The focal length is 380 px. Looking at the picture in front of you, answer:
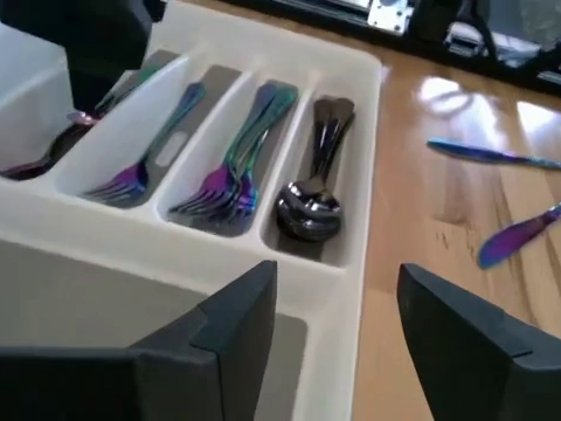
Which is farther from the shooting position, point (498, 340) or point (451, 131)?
point (451, 131)

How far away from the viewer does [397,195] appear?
0.32m

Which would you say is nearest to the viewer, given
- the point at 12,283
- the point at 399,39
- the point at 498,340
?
the point at 498,340

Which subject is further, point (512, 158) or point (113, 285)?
point (512, 158)

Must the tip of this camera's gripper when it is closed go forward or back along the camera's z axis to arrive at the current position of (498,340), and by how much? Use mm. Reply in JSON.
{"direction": "back", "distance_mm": 49}

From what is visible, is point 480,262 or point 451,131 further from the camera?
point 451,131

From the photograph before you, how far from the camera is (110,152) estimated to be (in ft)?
0.86

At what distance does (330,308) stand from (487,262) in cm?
15.3

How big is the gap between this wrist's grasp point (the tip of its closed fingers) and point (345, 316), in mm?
85

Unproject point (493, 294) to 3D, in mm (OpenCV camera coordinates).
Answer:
(157, 61, 266)

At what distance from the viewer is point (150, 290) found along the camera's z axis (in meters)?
0.23

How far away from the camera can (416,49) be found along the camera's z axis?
50.3 cm

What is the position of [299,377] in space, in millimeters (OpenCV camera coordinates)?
(11, 92, 206)

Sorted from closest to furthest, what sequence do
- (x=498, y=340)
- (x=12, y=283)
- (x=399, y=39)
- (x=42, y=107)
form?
(x=498, y=340) → (x=12, y=283) → (x=42, y=107) → (x=399, y=39)

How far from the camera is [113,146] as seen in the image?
0.876ft

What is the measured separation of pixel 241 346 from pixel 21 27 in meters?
0.19

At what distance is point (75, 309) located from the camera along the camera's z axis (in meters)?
0.22

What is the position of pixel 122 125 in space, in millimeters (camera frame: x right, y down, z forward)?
(-111, -60, 274)

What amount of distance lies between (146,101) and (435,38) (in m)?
0.40

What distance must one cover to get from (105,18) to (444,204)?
278mm

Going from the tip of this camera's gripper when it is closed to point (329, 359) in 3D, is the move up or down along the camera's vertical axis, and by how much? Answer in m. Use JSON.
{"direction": "down", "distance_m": 0.055}

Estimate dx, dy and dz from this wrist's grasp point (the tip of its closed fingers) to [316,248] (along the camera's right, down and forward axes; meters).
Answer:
(0.006, 0.004, 0.132)

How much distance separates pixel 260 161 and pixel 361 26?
12.21 inches

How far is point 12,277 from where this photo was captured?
22.2 centimetres

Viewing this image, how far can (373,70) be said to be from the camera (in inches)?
14.36

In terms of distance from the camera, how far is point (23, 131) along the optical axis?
269mm

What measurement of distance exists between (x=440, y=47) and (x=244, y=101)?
0.31 m
